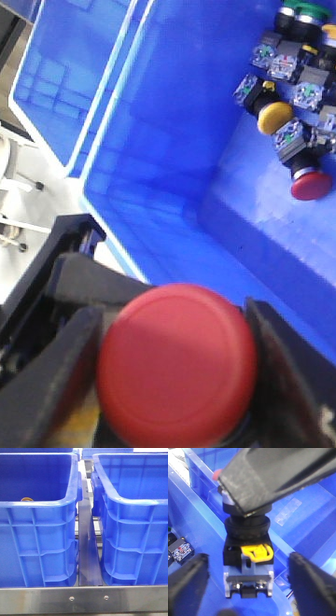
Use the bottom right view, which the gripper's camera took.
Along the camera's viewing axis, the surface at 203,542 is 28.2 centimetres out.
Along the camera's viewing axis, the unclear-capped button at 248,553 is 12.1 centimetres out.
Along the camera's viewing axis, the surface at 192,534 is 30.8 centimetres out.
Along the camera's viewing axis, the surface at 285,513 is 50.0 centimetres out.
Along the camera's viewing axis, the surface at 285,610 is 19.7 centimetres out.
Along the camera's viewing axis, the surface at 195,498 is 24.3 centimetres out.
